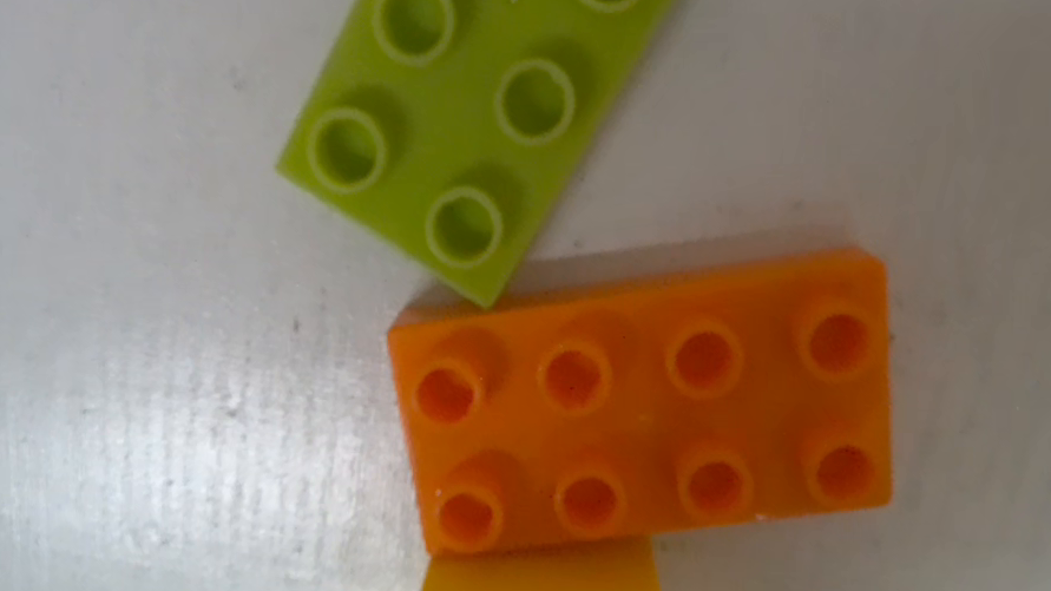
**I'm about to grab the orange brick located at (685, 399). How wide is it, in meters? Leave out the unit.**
0.032

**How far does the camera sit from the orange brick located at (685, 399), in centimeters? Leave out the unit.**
10.4

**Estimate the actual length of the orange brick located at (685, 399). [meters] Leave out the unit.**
0.063

